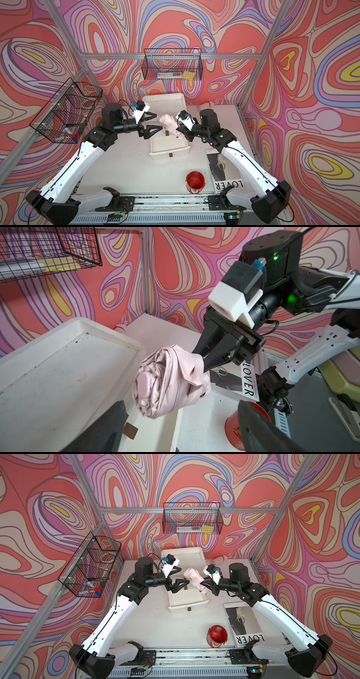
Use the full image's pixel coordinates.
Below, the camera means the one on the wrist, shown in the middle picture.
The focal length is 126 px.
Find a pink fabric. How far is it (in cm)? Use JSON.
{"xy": [165, 380], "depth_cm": 13.0}
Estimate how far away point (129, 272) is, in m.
0.688
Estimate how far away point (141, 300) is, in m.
0.857
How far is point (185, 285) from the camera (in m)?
0.724
